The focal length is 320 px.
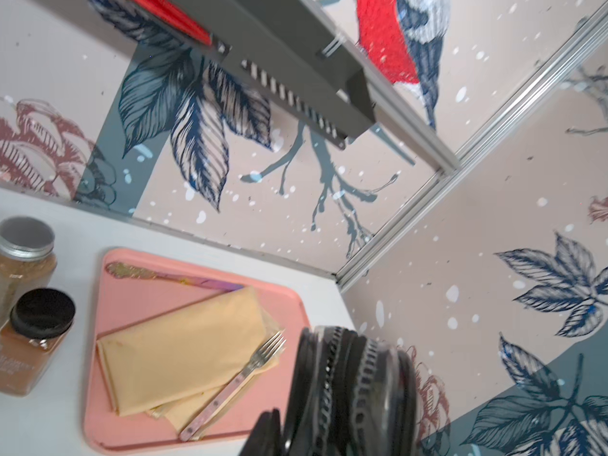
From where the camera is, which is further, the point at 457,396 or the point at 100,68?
the point at 457,396

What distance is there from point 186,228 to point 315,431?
2.120 feet

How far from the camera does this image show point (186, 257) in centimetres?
59.8

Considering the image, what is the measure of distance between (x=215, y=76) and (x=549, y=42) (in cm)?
66.3

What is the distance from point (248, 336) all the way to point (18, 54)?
459 mm

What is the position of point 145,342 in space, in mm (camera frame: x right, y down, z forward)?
(-203, 140, 428)

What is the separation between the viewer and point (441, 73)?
621mm

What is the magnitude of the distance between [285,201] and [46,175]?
0.401 m

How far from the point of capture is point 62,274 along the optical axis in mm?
439

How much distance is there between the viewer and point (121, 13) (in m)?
0.430

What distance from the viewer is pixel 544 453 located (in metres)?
0.520

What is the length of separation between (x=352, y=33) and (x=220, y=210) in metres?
0.385

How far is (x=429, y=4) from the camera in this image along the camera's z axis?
0.533 meters

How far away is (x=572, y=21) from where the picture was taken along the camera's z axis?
628 mm

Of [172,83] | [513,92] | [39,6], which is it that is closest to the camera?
[39,6]

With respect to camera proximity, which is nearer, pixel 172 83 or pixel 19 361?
pixel 19 361

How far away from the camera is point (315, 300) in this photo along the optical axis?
765mm

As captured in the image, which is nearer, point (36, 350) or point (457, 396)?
point (36, 350)

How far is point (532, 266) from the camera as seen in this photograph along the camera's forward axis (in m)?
0.608

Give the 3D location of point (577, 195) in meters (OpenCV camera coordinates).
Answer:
(0.518, -0.056, 0.582)

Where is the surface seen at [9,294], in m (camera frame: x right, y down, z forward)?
(-0.278, 0.060, 0.326)

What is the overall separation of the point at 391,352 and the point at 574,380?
65.9 centimetres

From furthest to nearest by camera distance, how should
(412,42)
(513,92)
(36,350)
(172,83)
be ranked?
(513,92), (412,42), (172,83), (36,350)
